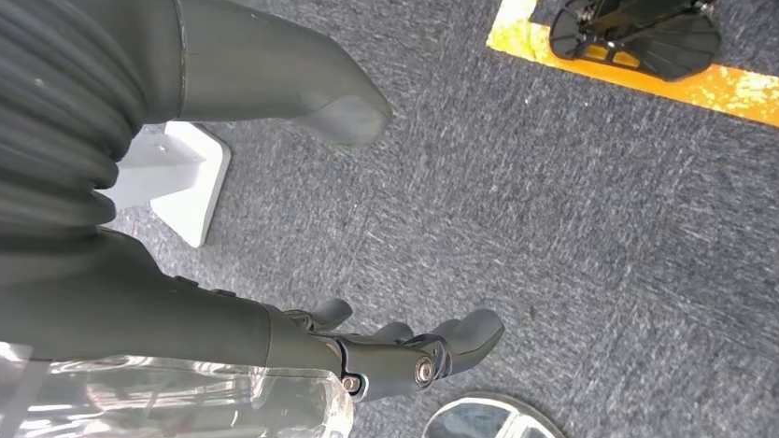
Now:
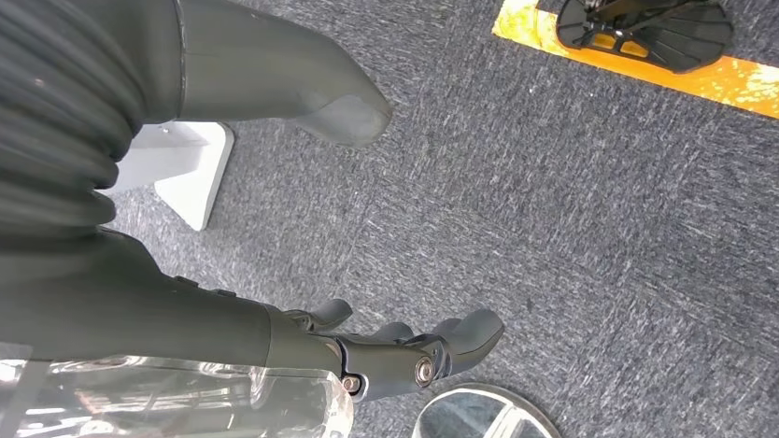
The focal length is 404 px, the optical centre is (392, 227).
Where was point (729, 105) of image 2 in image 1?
[720, 111]
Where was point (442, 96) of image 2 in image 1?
[438, 108]
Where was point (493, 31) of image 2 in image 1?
[487, 44]
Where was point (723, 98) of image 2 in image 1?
[714, 105]
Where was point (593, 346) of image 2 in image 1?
[597, 351]
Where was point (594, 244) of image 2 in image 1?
[594, 250]
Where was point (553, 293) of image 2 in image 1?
[555, 300]
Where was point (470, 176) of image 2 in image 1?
[469, 186]
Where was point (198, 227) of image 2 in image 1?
[196, 243]
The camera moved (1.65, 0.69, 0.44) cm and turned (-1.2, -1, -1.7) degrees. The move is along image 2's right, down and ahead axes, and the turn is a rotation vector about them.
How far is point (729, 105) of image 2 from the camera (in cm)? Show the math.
In image 1: (720, 111)
Lens distortion: small
Corrected for the turn = (720, 111) rotated by (1.2, 1, 1.7) degrees = (737, 110)
Disparity in x = 737 - 729 = 8 px, too small to triangulate
Depth by eye ≈ 59.0 cm
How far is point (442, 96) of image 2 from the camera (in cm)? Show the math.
In image 1: (438, 108)
Lens distortion: small
Corrected for the turn = (438, 108) rotated by (1.2, 1, 1.7) degrees = (449, 100)
Disparity in x = 449 - 442 = 7 px, too small to triangulate
Depth by eye ≈ 81.2 cm
